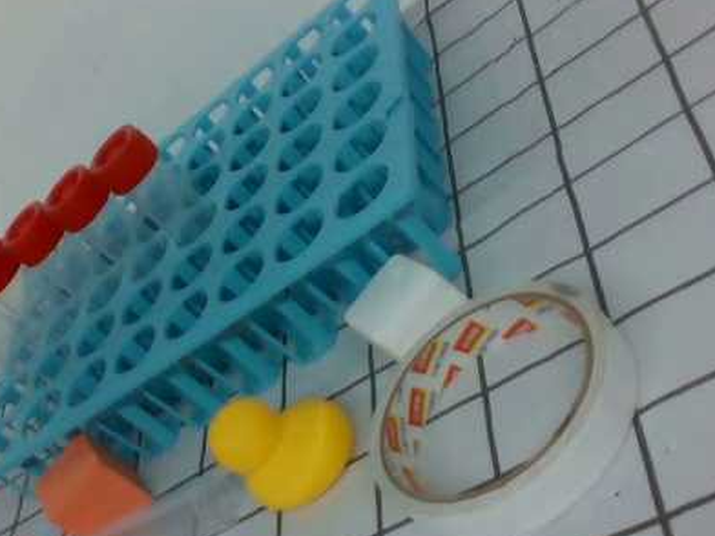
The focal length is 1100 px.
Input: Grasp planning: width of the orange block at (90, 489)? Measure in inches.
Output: About 1.4 inches, judging by the image.
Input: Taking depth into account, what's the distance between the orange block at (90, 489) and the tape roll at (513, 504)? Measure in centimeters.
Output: They're about 19.5 centimeters apart.
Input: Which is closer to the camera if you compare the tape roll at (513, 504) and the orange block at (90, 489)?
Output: Looks like the tape roll.
